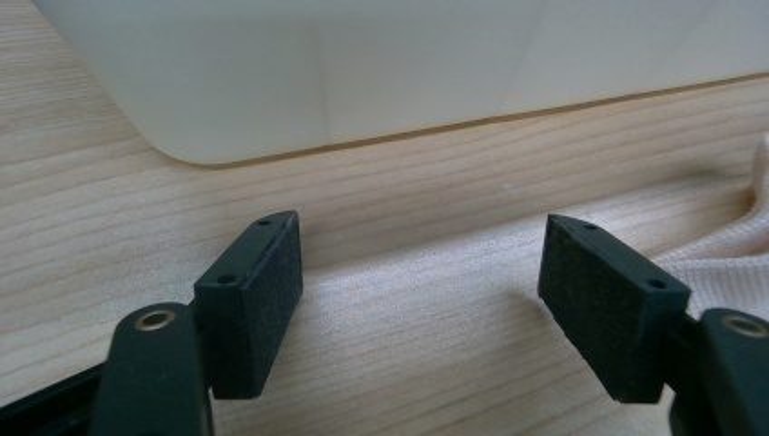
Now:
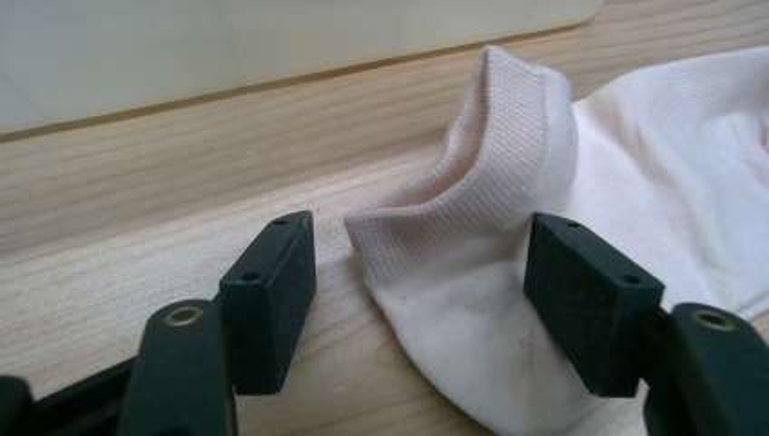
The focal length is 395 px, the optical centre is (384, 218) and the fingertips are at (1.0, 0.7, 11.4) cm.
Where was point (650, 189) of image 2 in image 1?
out of view
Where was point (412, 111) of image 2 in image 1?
[656, 152]
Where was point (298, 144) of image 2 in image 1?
[551, 180]
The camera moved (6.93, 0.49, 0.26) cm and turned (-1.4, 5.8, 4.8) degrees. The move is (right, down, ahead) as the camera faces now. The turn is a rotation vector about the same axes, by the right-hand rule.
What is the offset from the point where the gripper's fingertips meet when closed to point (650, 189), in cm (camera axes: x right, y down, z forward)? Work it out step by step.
Same point in image 1: out of view, so can't triangulate
Estimated depth: about 13.0 cm
Right of the camera = (x - centre x) * depth / focal length = (650 - 384) * 13.0 / 395 = 8.8 cm
Down from the camera = (y - centre y) * depth / focal length = (189 - 218) * 13.0 / 395 = -1.0 cm
From the fingertips = (right, down, depth) - fingertips = (8.8, -1.0, 13.0) - (1.0, 0.7, 11.4) = (7.8, -1.7, 1.6) cm
Between the fingers? no
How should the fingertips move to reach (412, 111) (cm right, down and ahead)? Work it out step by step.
Same point in image 1: (656, 152)
Lens distortion: small
Without the rotation = (656, 152) rotated by (1.4, -5.8, -4.8) degrees = (596, 127)
Shift in x = 596 - 412 = 184 px
Pixels from centre = 596 - 384 = 212 px
Depth = (focal length * move right - pixels from centre * move ahead) / shift = (395 * 6.93 - 212 * 0.26) / 184 = (2737.35 - 55.12) / 184 = 2682.23 / 184 = 14.6 cm
Right of the camera = (x - centre x) * depth / focal length = (412 - 384) * 14.6 / 395 = 1.0 cm
Down from the camera = (y - centre y) * depth / focal length = (111 - 218) * 14.6 / 395 = -4.0 cm
From the fingertips = (right, down, depth) - fingertips = (1.0, -4.0, 14.6) - (1.0, 0.7, 11.4) = (0.0, -4.7, 3.2) cm
Between the fingers? no
